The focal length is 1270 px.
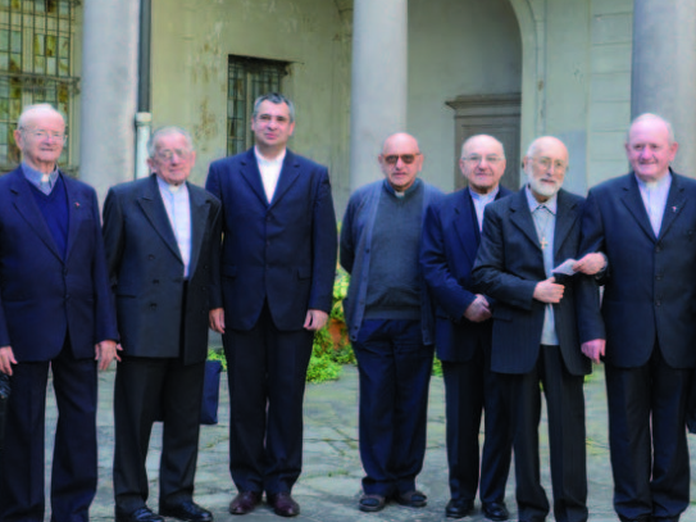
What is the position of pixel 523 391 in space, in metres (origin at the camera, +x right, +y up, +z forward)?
(0.78, -0.58, 5.60)

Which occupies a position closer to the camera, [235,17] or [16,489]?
[16,489]

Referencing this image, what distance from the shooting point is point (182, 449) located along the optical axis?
236 inches

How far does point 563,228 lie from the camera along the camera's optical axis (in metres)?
5.54

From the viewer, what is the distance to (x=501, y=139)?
16.4 m

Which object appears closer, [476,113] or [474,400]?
[474,400]

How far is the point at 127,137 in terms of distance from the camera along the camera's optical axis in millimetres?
11001

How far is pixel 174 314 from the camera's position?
19.1 feet

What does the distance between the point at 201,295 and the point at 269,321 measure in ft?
1.21

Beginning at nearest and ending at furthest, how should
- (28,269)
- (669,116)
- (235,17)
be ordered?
(28,269)
(669,116)
(235,17)

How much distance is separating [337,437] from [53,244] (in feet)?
10.4

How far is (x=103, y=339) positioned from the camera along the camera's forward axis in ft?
18.4

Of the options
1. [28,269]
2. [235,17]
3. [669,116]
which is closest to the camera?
[28,269]

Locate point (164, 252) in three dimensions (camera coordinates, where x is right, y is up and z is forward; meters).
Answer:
(-0.83, 0.04, 5.86)

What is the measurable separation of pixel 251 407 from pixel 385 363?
696mm

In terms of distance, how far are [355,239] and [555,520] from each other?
1.82 metres

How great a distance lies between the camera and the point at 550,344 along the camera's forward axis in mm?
5526

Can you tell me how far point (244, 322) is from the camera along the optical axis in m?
6.09

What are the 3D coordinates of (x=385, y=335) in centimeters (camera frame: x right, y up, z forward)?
(19, -37, 629)

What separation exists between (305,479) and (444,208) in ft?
5.84

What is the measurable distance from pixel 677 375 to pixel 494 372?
0.84 meters

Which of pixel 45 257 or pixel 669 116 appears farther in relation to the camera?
pixel 669 116

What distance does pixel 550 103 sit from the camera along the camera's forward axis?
605 inches
